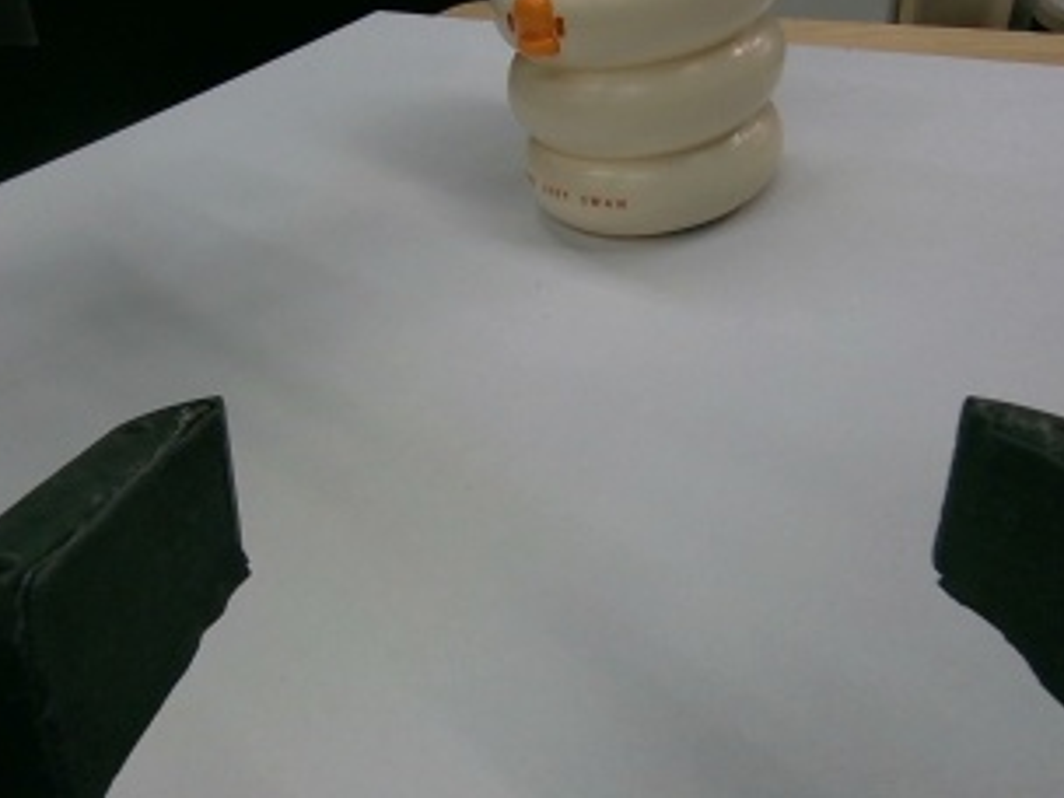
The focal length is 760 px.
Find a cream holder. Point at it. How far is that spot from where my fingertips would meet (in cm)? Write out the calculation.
Where the fingertips would meet: at (575, 436), depth ≈ 11.2 cm
Cream holder: at (645, 36), depth ≈ 23.8 cm
Forward = object depth − fingertip depth = 23.8 − 11.2 = 12.6 cm
Right of the fingertips ≈ 3.2 cm
Down from the fingertips ≈ -11.6 cm
Straight-line distance = √(forward² + right² + down²) = √(12.6² + 3.2² + (-11.6)²) = 17.4 cm
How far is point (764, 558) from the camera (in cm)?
17.9
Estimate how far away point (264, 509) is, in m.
0.221
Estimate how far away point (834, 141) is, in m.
0.323
